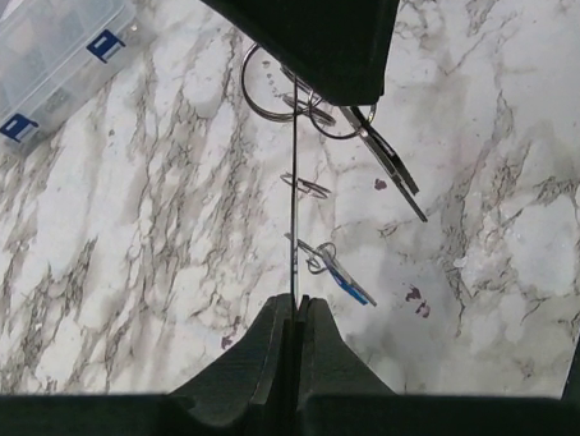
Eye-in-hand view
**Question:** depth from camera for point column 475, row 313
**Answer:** Roughly 28.1 cm from the viewpoint.

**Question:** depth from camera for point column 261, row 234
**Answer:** Roughly 36.7 cm from the viewpoint.

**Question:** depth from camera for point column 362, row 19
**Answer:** Roughly 10.7 cm from the viewpoint.

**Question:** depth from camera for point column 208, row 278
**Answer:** Roughly 37.6 cm from the viewpoint.

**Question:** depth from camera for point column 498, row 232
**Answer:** Roughly 29.0 cm from the viewpoint.

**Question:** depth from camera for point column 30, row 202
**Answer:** Roughly 50.6 cm from the viewpoint.

